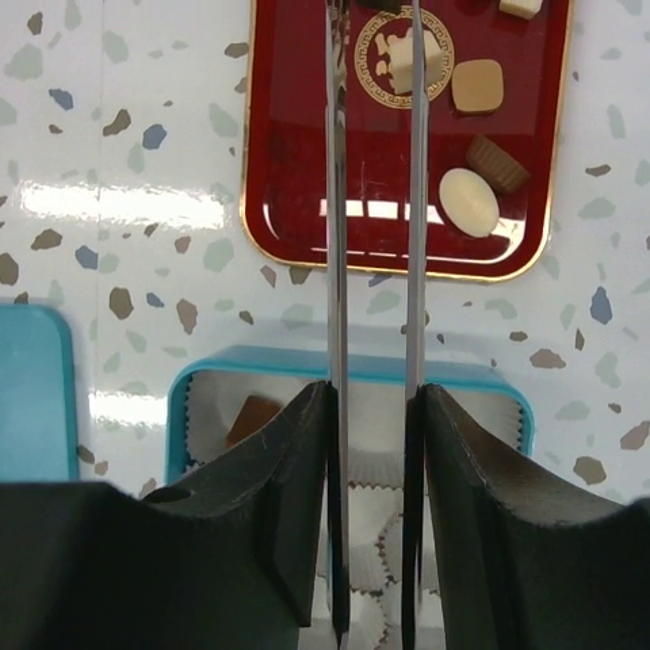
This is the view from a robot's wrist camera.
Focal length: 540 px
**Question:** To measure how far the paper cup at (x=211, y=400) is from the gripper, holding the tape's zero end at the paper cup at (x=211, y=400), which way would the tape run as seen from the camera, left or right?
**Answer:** right

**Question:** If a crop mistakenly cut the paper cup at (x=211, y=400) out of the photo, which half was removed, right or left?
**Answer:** left

